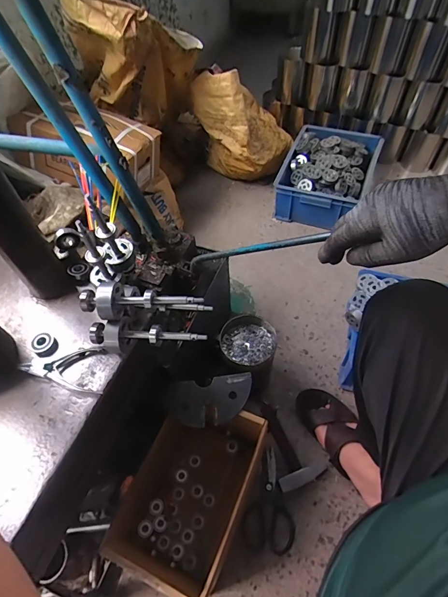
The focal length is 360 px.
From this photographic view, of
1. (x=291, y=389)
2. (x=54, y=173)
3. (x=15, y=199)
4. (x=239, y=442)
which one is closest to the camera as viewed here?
(x=15, y=199)

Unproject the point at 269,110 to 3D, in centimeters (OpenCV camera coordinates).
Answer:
(19.5, -80.2, 151.0)

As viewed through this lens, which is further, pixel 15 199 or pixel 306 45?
pixel 306 45

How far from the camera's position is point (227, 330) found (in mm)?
853

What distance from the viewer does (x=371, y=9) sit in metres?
1.193

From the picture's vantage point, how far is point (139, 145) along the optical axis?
3.345 feet

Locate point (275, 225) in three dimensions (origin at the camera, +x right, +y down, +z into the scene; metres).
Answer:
(0.190, -0.273, 1.320)

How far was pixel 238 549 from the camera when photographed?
2.459 feet

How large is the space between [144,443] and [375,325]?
20.19 inches

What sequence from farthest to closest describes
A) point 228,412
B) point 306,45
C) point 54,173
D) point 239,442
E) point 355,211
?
point 306,45 → point 54,173 → point 239,442 → point 228,412 → point 355,211

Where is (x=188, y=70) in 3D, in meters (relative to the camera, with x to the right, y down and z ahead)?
(-0.114, -0.724, 1.124)

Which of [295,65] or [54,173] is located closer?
[54,173]

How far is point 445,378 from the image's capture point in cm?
43.4

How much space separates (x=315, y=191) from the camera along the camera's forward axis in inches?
48.70

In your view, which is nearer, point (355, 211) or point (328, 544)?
point (355, 211)

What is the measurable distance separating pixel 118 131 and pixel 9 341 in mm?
759

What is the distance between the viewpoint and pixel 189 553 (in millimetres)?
719

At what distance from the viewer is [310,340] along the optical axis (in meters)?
1.033

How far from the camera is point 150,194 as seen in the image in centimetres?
112.3

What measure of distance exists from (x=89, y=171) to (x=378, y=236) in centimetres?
47.1

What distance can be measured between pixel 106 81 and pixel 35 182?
403 millimetres

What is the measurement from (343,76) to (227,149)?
57.5 cm

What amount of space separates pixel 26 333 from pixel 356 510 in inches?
30.14
